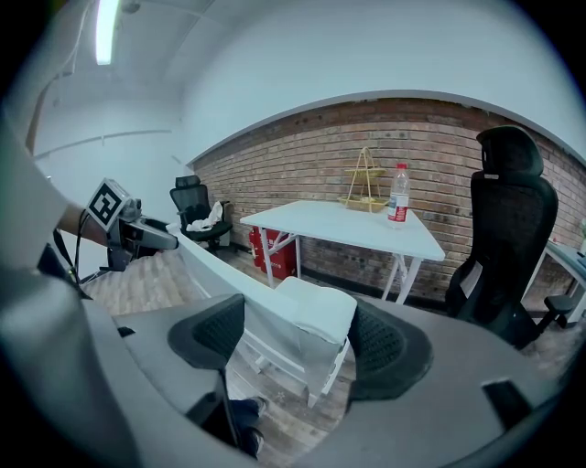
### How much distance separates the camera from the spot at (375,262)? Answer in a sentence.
The depth of the spot at (375,262) is 93.0 centimetres.

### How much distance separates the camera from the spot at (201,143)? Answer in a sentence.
The depth of the spot at (201,143) is 151.4 centimetres.

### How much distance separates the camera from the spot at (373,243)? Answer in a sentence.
The depth of the spot at (373,243) is 35.4 centimetres.

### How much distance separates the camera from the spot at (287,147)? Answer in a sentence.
The depth of the spot at (287,147) is 104.0 centimetres.

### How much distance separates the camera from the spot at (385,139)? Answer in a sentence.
The depth of the spot at (385,139) is 65.7 centimetres.

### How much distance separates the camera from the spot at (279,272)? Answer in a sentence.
The depth of the spot at (279,272) is 127.5 centimetres.

